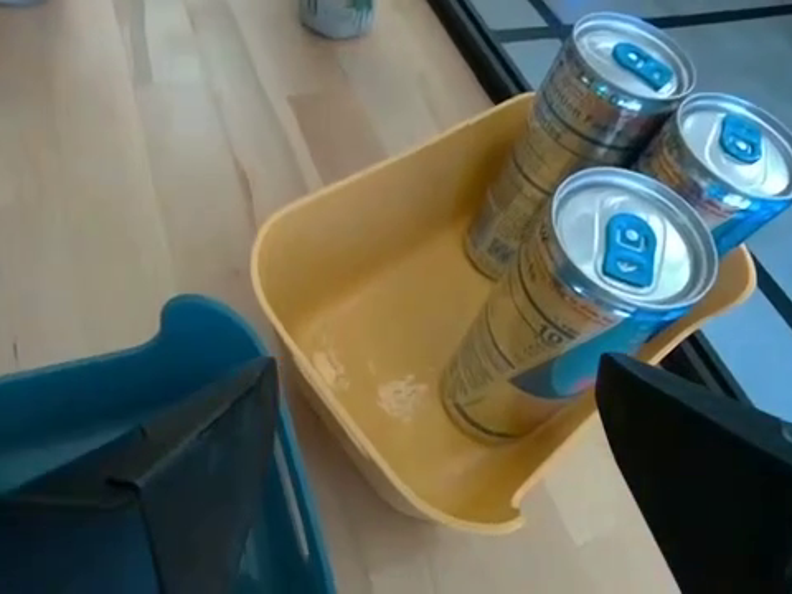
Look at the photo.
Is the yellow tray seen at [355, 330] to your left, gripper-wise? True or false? True.
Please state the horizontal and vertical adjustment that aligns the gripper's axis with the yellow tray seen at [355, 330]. Shift 2.8 cm to the left and 5.8 cm down.
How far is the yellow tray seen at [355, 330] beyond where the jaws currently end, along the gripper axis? 15.8 cm more.
